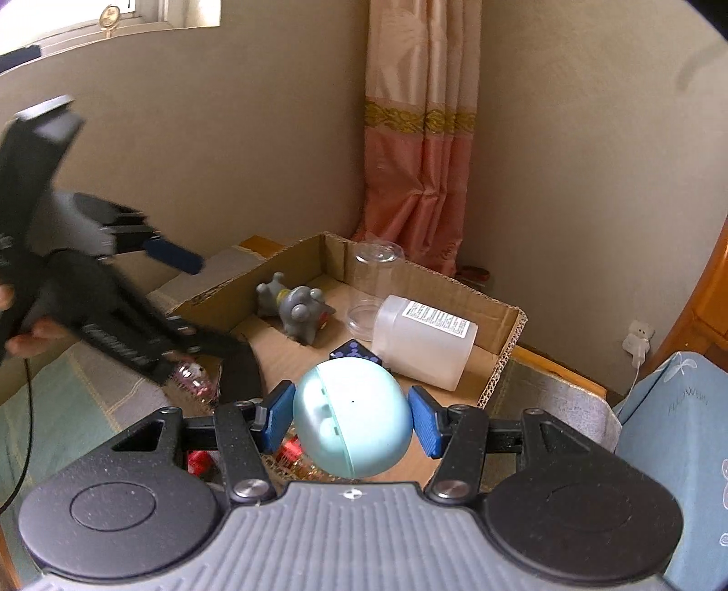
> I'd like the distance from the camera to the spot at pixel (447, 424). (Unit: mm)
around 99 millimeters
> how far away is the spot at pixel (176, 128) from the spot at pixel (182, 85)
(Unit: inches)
around 2.6 inches
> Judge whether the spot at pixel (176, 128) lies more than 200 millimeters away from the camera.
yep
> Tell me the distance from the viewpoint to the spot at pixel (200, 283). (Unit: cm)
around 42.1 centimeters
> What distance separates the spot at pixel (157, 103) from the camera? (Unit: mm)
around 340 millimeters
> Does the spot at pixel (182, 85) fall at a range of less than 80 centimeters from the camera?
yep
